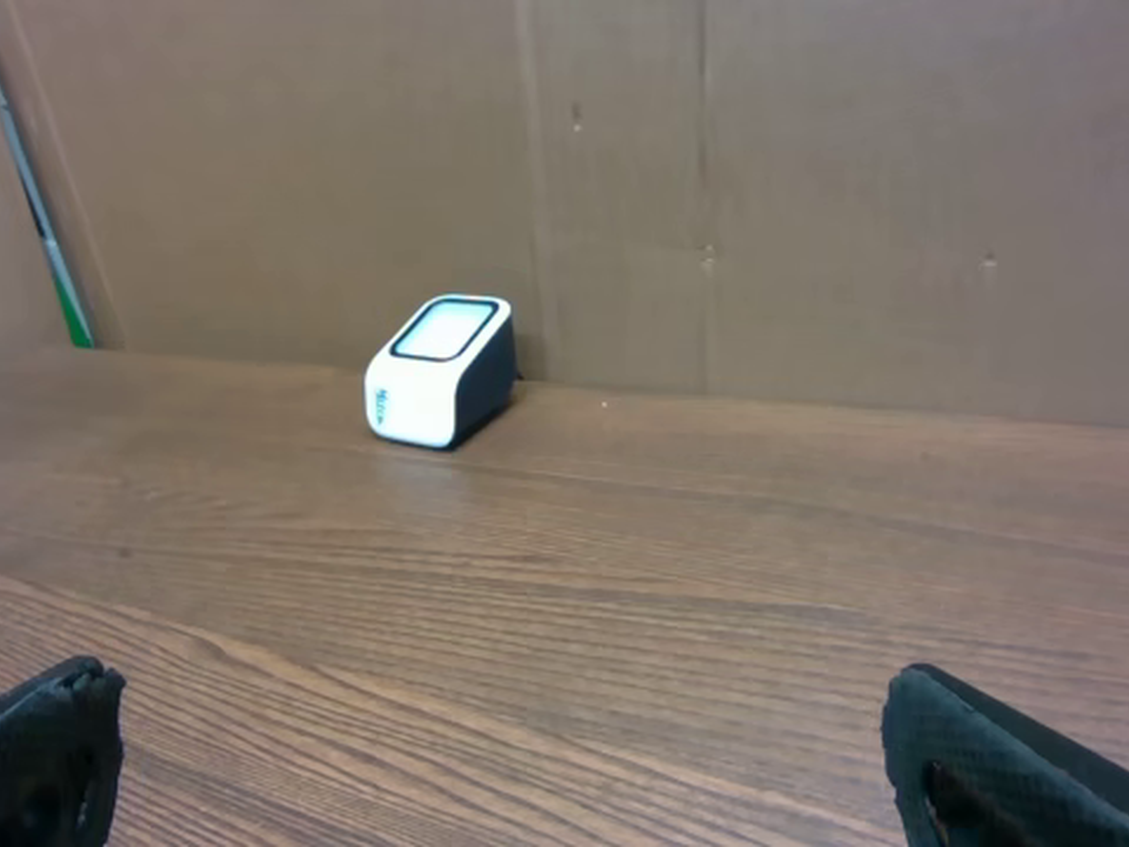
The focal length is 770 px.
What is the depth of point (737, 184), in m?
0.570
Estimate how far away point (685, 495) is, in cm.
50.1
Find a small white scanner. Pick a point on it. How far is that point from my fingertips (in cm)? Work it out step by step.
Where the fingertips would meet: at (518, 700), depth ≈ 9.5 cm
Small white scanner: at (441, 375), depth ≈ 58.3 cm
Forward = object depth − fingertip depth = 58.3 − 9.5 = 48.8 cm
Right of the fingertips ≈ -6.0 cm
Down from the fingertips ≈ -6.9 cm
Total distance = √(forward² + right² + down²) = √(48.8² + (-6.0)² + (-6.9)²) = 49.6 cm
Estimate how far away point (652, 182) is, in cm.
59.6
